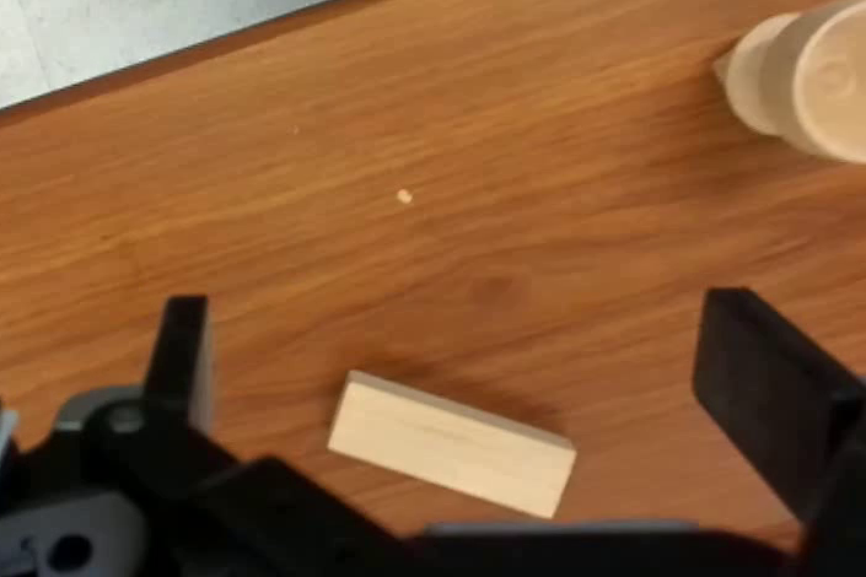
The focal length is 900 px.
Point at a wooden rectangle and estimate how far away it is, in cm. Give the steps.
Pixel: (407, 430)
Opposite edges: (337, 408), (567, 481)
Size in pixels = √((567 - 337)² + (481 - 408)²) = 241 px
Actual size ≈ 9.2 cm
Distance from the camera = focal length × actual size / size in pixels = 900 × 9.2 / 241 = 34.4 cm
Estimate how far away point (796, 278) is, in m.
0.346
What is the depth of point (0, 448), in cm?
10.6
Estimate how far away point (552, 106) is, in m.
0.338
